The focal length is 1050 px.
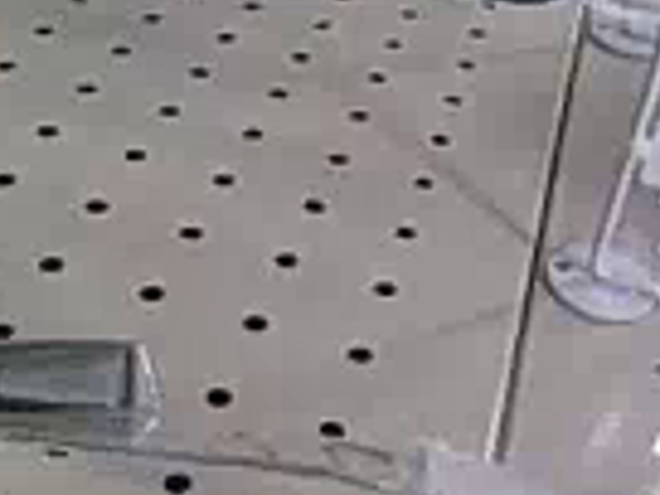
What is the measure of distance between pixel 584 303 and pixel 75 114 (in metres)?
0.17

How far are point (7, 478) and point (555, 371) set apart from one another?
144 mm

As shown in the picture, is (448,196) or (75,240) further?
(448,196)

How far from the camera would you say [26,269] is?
0.926 ft

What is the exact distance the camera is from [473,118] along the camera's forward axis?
1.245ft

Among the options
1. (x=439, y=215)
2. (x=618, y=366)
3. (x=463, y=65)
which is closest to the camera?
(x=618, y=366)

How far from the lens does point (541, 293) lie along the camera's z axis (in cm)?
30.8

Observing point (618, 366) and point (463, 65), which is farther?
point (463, 65)

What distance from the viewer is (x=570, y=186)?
14.00 inches

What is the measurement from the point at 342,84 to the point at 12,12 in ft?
0.40

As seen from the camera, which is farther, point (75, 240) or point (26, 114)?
point (26, 114)

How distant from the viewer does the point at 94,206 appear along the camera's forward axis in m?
0.31

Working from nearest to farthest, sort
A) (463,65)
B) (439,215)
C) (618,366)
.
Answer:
(618,366) → (439,215) → (463,65)

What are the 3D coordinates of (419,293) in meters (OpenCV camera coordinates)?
(0.025, 0.014, 0.299)

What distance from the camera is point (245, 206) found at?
1.048 feet

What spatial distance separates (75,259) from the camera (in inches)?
11.34

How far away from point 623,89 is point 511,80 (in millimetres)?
45

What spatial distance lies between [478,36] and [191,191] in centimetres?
16.8

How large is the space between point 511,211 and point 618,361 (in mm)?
69

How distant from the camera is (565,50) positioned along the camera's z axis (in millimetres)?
435

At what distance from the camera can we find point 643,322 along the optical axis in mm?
303

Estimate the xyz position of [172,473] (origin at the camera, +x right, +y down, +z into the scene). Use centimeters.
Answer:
(-3.6, 5.2, 23.6)

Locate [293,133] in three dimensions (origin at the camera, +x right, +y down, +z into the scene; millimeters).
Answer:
(-12, -37, 354)
